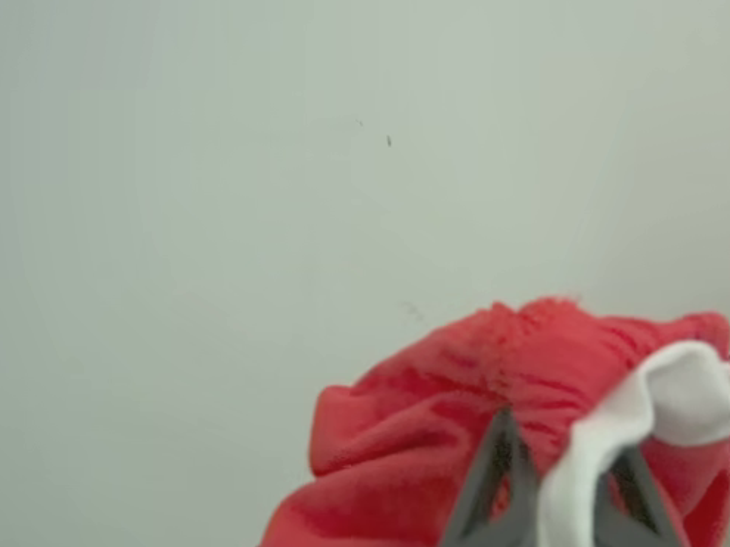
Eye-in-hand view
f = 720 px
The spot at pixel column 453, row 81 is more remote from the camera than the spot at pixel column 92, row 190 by 121mm.
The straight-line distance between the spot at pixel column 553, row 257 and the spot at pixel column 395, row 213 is 223mm.
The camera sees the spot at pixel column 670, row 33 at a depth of 839mm.
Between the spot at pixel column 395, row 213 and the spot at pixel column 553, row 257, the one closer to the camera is the spot at pixel column 395, row 213.
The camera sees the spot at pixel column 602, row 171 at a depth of 838mm.
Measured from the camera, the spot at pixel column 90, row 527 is 654mm away.
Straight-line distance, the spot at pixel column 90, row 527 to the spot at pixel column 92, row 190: 282mm.
